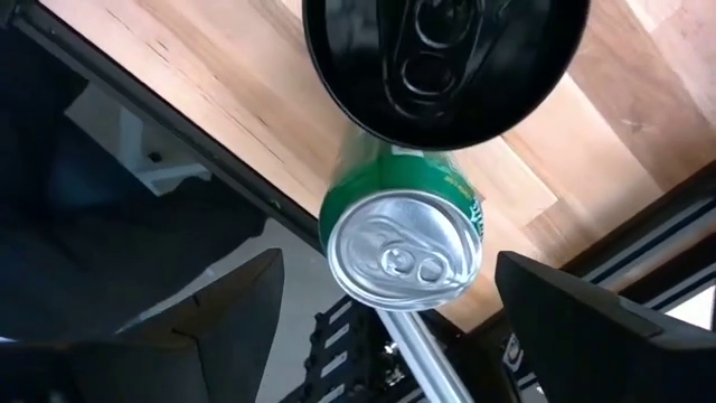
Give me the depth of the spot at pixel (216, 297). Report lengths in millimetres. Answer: About 73 mm
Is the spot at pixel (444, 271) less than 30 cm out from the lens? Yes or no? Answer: Yes
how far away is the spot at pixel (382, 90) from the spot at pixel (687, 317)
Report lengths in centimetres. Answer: About 33.1 cm
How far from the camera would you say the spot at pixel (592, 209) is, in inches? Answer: About 10.3 in
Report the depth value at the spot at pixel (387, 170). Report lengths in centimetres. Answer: About 13.2 cm
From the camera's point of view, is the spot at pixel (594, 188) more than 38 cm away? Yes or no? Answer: No
